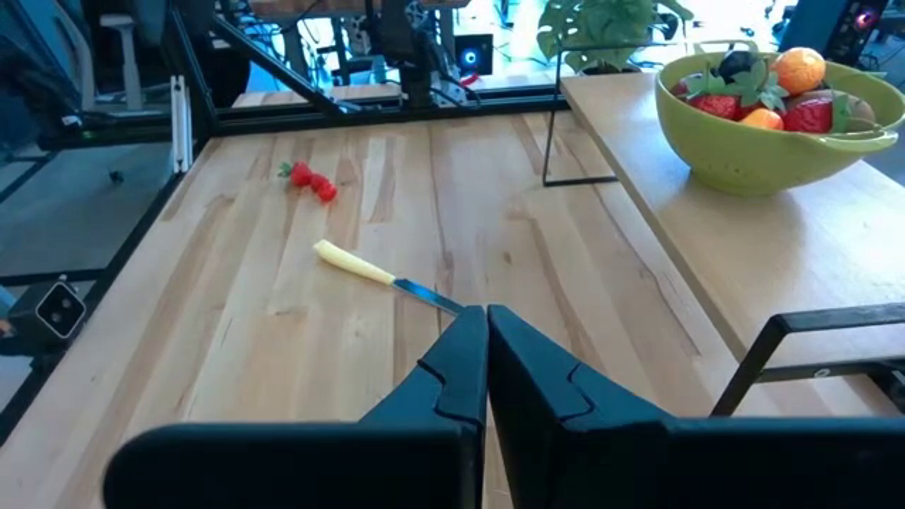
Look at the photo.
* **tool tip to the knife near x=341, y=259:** 0.422m
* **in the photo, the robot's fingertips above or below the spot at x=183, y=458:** above
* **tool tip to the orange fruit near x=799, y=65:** 0.311m
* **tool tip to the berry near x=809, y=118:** 0.283m
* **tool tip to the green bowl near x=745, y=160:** 0.263m
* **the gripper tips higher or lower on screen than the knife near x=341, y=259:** lower
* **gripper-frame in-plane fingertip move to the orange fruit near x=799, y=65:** right 0.212m and up 0.066m
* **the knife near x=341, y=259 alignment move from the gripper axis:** left 0.131m and down 0.130m
